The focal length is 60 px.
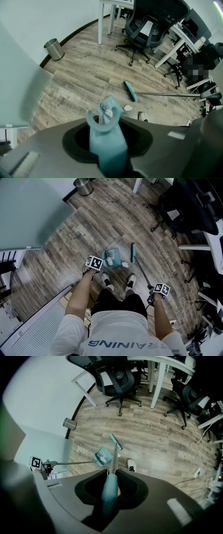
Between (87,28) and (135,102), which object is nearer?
(135,102)

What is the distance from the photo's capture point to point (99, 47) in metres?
0.947

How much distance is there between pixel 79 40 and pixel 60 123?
4.671ft

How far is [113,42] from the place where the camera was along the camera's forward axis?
104.6cm

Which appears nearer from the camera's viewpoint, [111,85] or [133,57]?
[111,85]

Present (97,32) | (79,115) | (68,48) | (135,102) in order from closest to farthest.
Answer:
(79,115), (135,102), (68,48), (97,32)

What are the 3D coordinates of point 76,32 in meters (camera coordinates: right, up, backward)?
(-0.791, 1.309, -0.982)

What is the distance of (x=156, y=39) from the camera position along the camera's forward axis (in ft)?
1.717

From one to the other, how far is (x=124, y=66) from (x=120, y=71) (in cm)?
11.9

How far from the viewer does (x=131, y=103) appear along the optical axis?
29.40 inches

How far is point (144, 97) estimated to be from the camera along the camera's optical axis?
79.4cm

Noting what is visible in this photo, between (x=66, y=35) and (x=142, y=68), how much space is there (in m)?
1.598

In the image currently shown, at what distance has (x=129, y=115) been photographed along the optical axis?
697mm

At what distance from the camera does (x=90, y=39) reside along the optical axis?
0.994 m

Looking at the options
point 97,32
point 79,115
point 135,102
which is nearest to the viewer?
point 79,115

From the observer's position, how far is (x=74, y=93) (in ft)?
2.194

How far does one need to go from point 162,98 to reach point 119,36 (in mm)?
1538

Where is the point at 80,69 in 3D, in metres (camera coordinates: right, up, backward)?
(-0.427, 0.273, -0.771)

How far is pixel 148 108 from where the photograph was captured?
0.758m

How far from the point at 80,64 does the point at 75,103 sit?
21.91 inches

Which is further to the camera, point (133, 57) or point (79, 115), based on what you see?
point (133, 57)

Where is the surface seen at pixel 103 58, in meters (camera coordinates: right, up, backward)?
(-0.124, 0.470, -0.880)

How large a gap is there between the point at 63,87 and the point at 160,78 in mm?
1535
